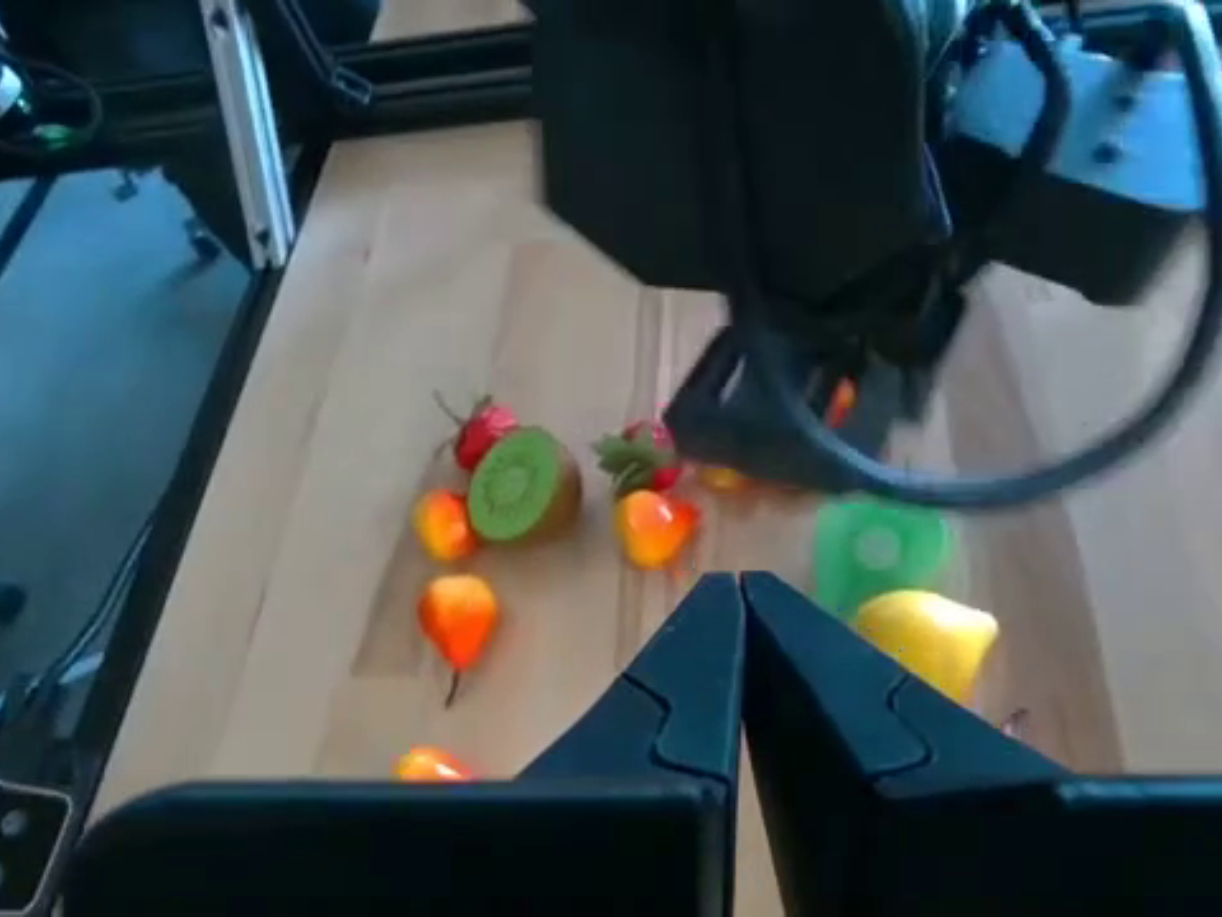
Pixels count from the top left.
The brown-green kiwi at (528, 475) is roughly 4.8 centimetres across.
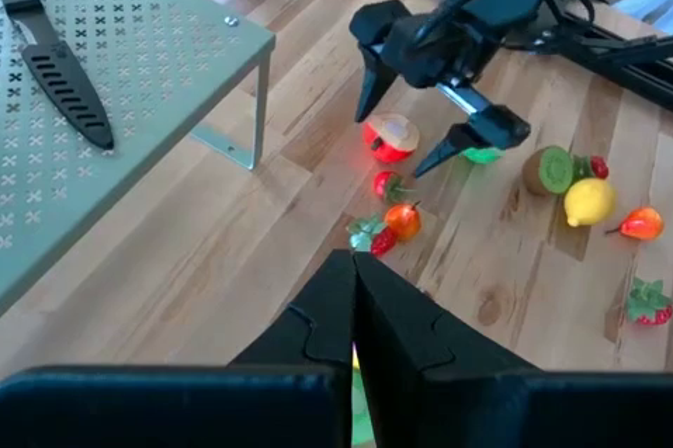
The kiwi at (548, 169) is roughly 4.9 centimetres across.
